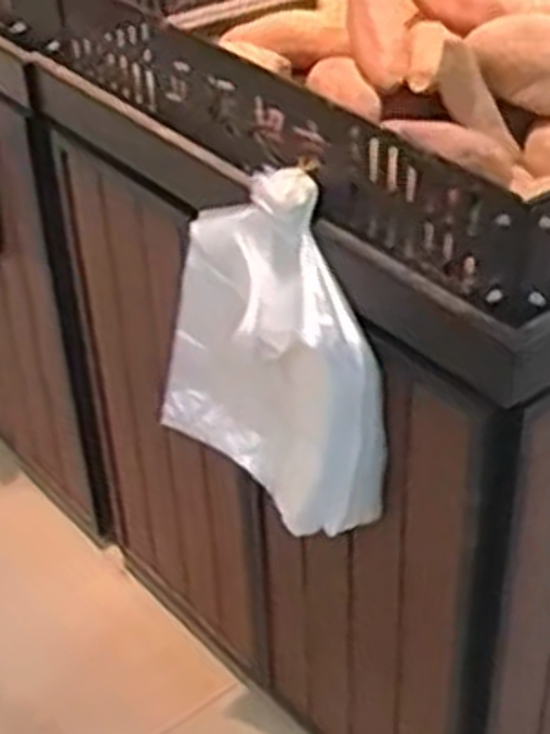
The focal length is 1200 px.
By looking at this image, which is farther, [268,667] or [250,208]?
[268,667]

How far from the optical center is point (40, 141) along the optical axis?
162.5 cm

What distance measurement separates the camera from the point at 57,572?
1875mm

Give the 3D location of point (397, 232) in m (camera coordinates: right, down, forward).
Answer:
(0.113, -0.123, 1.095)

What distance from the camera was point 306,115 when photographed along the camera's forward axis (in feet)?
3.70

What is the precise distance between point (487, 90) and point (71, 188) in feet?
2.22

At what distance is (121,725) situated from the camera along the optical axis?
5.449 feet

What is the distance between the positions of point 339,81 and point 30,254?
2.905 feet

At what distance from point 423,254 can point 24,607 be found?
1018 millimetres

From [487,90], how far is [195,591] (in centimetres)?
90.7

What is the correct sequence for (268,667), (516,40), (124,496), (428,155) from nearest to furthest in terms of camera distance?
(428,155), (516,40), (268,667), (124,496)

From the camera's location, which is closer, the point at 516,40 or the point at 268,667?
the point at 516,40

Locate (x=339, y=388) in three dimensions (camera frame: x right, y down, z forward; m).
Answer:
(0.063, 0.021, 1.159)

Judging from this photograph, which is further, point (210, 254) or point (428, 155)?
point (210, 254)

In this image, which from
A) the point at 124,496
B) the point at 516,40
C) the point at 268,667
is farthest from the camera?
the point at 124,496

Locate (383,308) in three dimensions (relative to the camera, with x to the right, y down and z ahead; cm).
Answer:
(9.9, -5.3, 108.9)

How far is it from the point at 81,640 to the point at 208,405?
2.078 ft

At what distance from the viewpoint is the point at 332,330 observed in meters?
1.12

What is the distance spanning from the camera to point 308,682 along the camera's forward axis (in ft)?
5.29

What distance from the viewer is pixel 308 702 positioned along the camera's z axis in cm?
162.0

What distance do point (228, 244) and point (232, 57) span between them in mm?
182

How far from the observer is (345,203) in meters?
1.13

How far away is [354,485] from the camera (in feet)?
3.96
